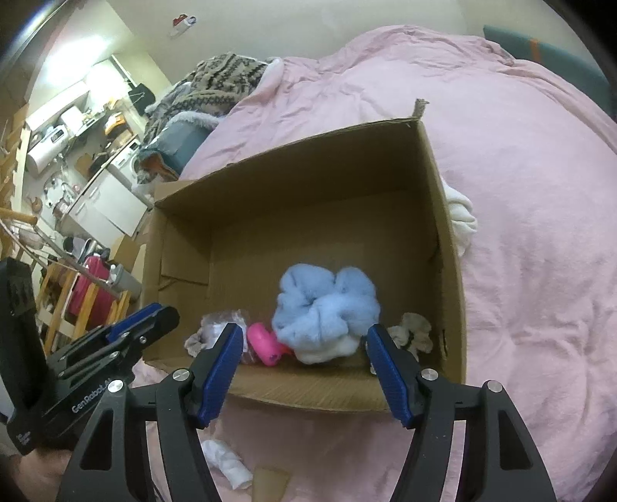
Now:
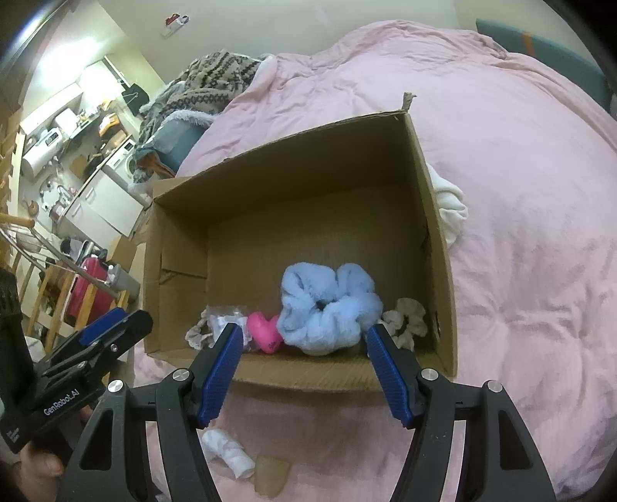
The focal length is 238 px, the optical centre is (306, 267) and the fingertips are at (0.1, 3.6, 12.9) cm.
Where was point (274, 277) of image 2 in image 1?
[276, 283]
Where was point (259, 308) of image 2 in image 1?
[261, 318]
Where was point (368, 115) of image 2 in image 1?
[378, 122]
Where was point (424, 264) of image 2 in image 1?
[432, 279]
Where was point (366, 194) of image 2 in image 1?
[374, 203]
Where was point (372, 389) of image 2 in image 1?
[377, 409]
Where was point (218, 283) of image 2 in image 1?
[220, 290]
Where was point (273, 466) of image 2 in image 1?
[271, 478]
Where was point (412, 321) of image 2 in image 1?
[418, 337]
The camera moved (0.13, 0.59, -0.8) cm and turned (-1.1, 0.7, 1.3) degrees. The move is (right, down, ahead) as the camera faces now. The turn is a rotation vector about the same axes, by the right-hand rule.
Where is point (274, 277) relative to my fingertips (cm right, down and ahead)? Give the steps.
Same point in image 1: (276, 283)
Lens distortion: small
Corrected for the turn = (276, 283) rotated by (1.1, -0.7, -1.3) degrees = (273, 279)
Parallax in y = 279 - 277 = 2 px, too small to triangulate
Estimated depth ≈ 26.9 cm
Right of the camera = (x - centre x) · depth / focal length = (274 - 306) · 26.9 / 238 = -3.6 cm
Down from the camera = (y - centre y) · depth / focal length = (277 - 267) · 26.9 / 238 = 1.1 cm
Offset = (right, down, depth) - fingertips = (-3.6, 1.1, 26.9) - (0.1, 3.6, 12.9) = (-3.7, -2.5, 14.0) cm
Would the fingertips close on that exact spot? no
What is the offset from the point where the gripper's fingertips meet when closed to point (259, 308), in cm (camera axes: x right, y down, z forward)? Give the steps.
Same point in image 1: (261, 318)
Lens distortion: small
Corrected for the turn = (261, 318) rotated by (1.1, -0.7, -1.3) degrees = (259, 314)
Parallax in y = 314 - 308 = 6 px, too small to triangulate
Estimated depth ≈ 26.8 cm
Right of the camera = (x - centre x) · depth / focal length = (259 - 306) · 26.8 / 238 = -5.3 cm
Down from the camera = (y - centre y) · depth / focal length = (308 - 267) · 26.8 / 238 = 4.6 cm
Offset = (right, down, depth) - fingertips = (-5.3, 4.6, 26.8) - (0.1, 3.6, 12.9) = (-5.4, 1.0, 13.9) cm
Would the fingertips close on that exact spot? no
